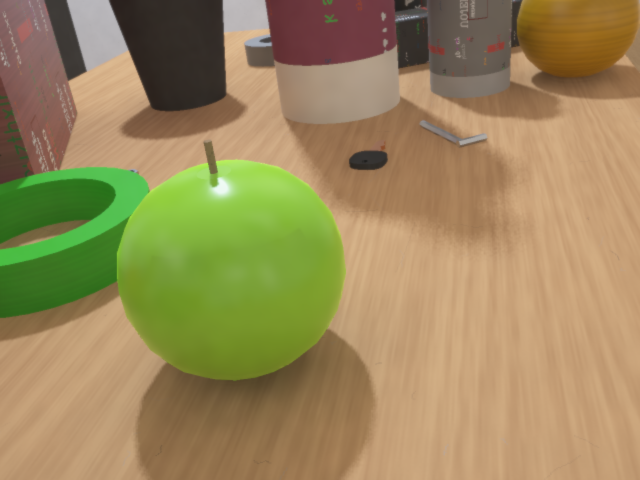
1. does the camera sit more than 59 centimetres from the point at 58,146
(Y/N)
N.
2. What's the front-to-back distance from the point at 184,451 to the hex key at 453,137, relative to the camera in centimeters? A rough figure will do. Leave out the unit.
19
3. Depth reading at the point at 615,1 in centimeters? A rough figure will do. Leave out the unit.
43
4. Which of these is closer to the viewer: the point at 37,200 or the point at 286,74?
point at 37,200
5. distance camera the point at 268,149
In centimeters, please. A rough figure will do. Leave out the unit.
42
6. I need the actual distance from the point at 58,146 to the hex key at 453,137, not the on-screen one. In centimeters, please. A rough figure will do. Leave out the unit.
26
7. How far is the point at 573,193 from where the picture was taken in centimeters? A rough figure will do. Leave out the unit.
31
